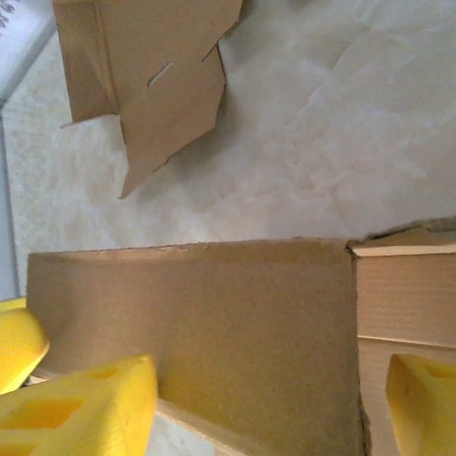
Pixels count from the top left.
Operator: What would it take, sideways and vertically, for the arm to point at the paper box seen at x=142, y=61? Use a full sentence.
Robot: To face the paper box seen at x=142, y=61 head-on, the hand should translate 0.124 m to the left and 0.065 m up.
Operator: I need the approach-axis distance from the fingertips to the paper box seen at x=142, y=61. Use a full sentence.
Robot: The approach-axis offset between the TCP and the paper box seen at x=142, y=61 is 0.331 m.
